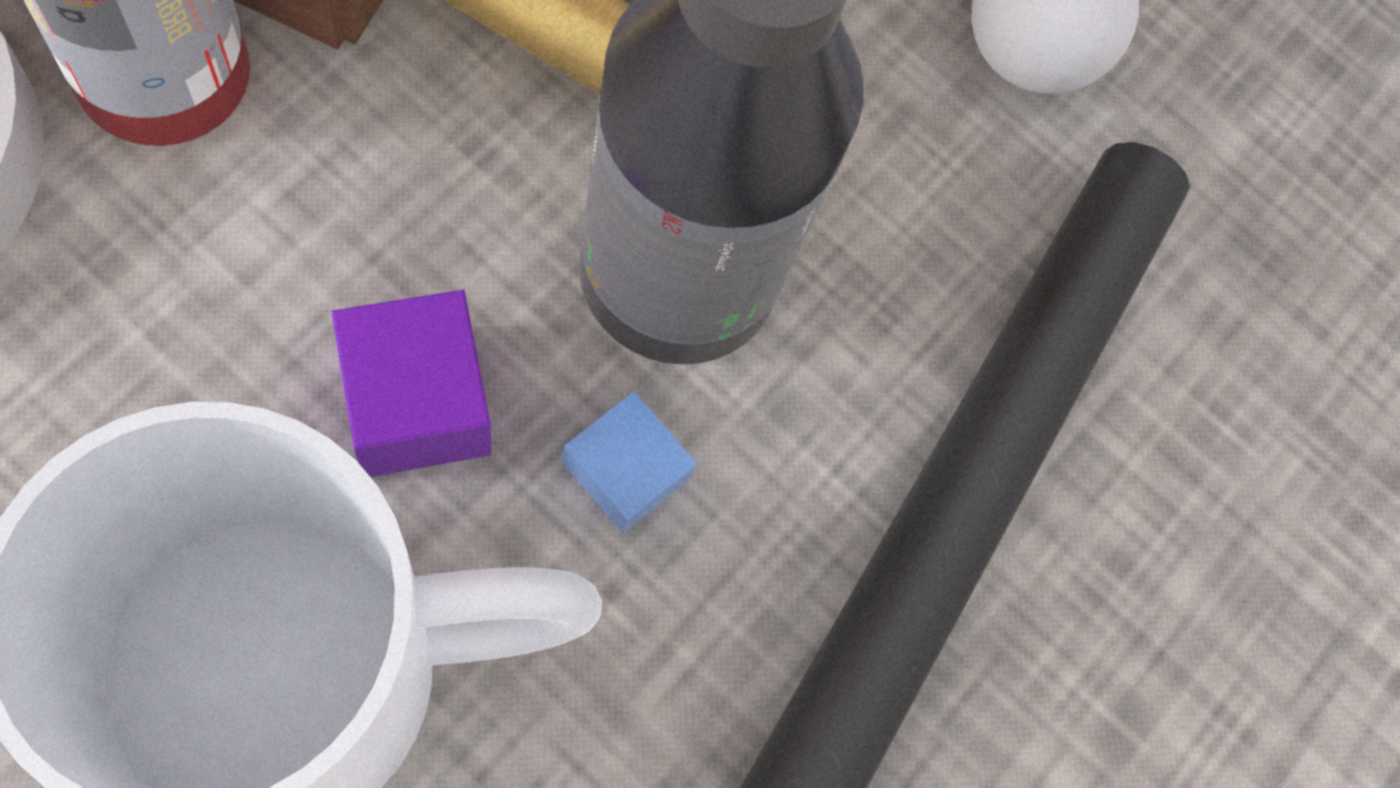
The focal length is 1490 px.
(1) I want to know how far the mug at column 234, row 610 is from the camera. I need it in inches. Leave out the unit.
Solution: 13.5
(2) Range to pixel column 1200, row 130? I need it in inches. Leave out the unit.
Solution: 16.6
(3) Which has the lower depth value, pixel column 148, row 469 or pixel column 333, row 686?
Solution: pixel column 148, row 469
(4) So how much further back is pixel column 1318, row 506 than pixel column 782, row 256, then? I need it in inches. Leave out the unit.
Solution: 2.4
